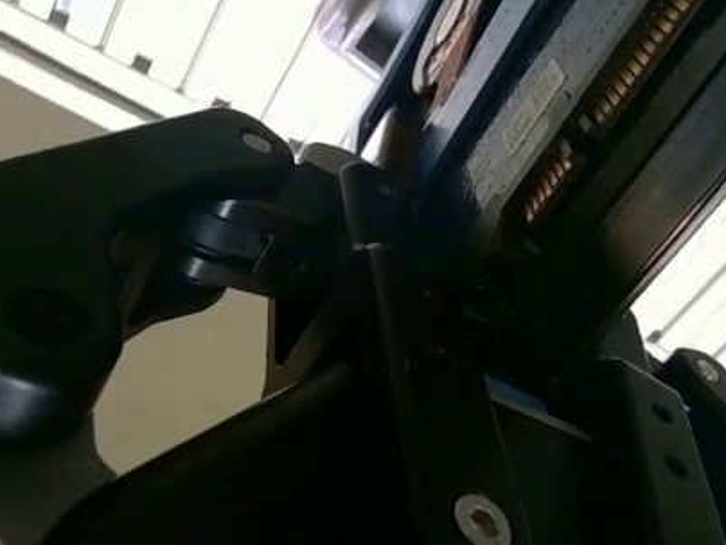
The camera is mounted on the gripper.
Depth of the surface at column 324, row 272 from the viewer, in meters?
Around 0.107 m.
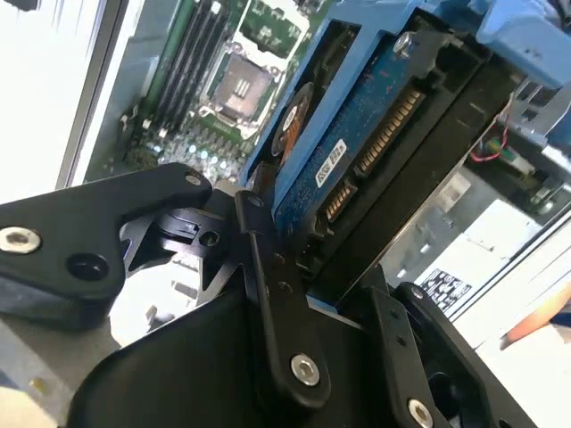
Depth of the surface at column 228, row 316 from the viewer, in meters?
Around 0.076 m.
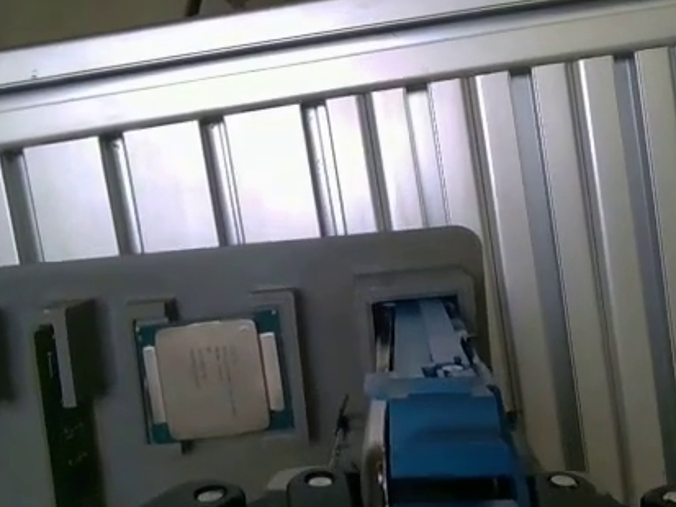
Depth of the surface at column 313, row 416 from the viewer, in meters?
Around 0.245 m.
